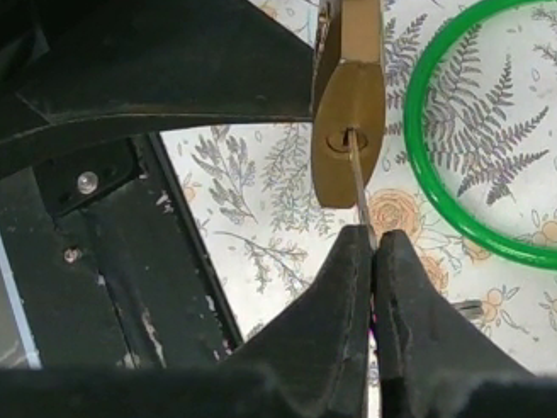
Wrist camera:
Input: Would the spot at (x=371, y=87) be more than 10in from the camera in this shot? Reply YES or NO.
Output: NO
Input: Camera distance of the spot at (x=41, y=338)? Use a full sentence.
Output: The spot at (x=41, y=338) appears at a camera distance of 51.2cm.
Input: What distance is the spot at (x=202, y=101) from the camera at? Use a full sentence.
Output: The camera is separated from the spot at (x=202, y=101) by 21.3cm.
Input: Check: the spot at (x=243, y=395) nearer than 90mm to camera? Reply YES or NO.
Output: YES
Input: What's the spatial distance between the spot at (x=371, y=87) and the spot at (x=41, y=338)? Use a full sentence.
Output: A straight line from the spot at (x=371, y=87) to the spot at (x=41, y=338) would be 41.1cm long.
